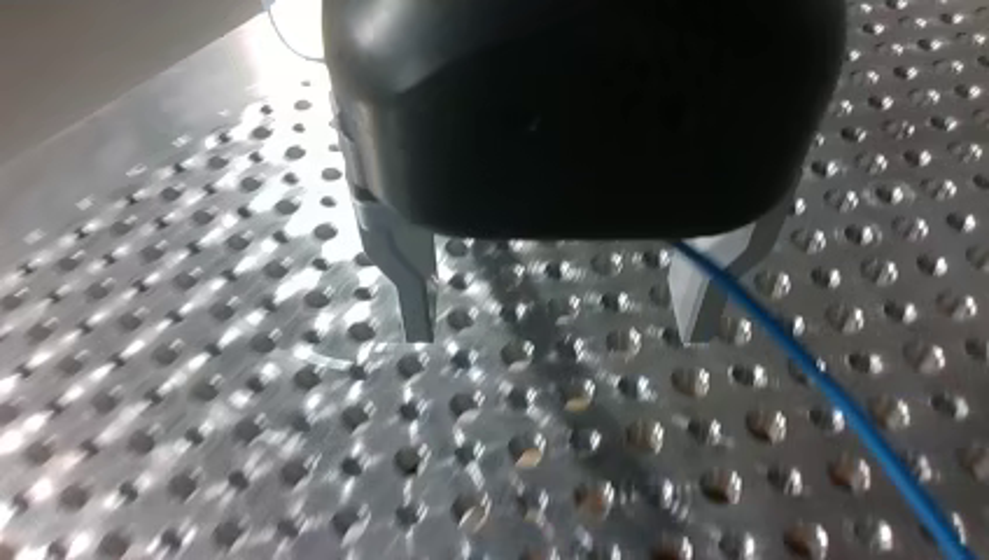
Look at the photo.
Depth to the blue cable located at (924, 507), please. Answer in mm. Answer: 151 millimeters.
